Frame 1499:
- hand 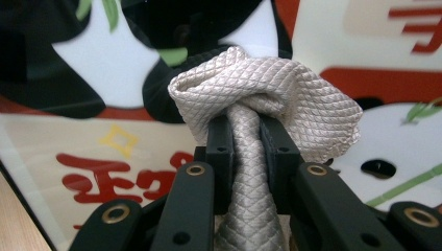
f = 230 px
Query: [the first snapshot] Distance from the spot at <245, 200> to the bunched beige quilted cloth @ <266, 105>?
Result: About 40 mm.
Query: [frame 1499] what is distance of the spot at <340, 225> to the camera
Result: About 49 mm.
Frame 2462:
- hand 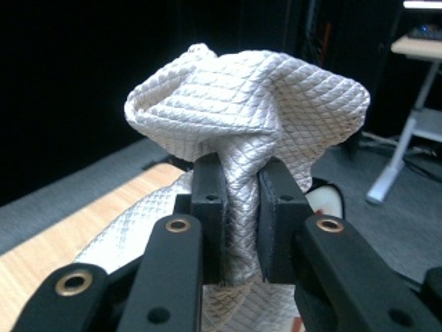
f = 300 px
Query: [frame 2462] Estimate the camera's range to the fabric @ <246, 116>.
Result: About 88 mm.
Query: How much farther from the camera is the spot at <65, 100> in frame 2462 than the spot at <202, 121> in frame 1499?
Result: 1174 mm.
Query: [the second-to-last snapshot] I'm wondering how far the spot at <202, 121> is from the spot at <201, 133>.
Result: About 7 mm.
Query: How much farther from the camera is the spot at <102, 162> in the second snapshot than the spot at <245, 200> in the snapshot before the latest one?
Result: 1565 mm.
